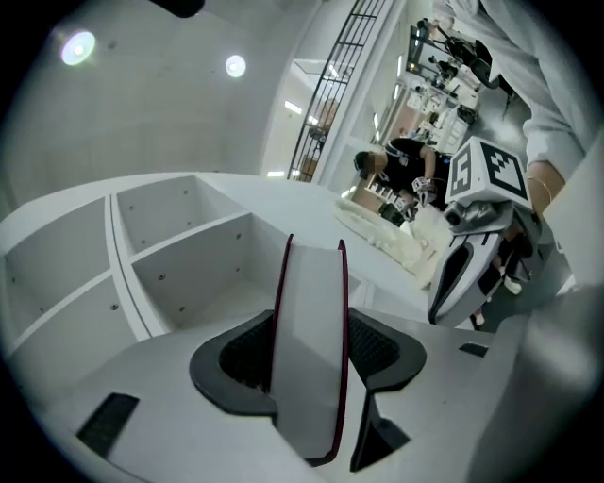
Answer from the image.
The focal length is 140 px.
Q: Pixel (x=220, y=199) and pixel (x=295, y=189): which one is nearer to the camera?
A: Pixel (x=220, y=199).
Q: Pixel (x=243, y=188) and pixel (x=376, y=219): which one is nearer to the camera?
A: Pixel (x=243, y=188).
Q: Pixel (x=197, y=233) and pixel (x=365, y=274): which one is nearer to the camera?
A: Pixel (x=197, y=233).
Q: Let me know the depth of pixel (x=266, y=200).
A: 38.6 in.
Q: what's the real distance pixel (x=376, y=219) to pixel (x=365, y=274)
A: 39.5 in.
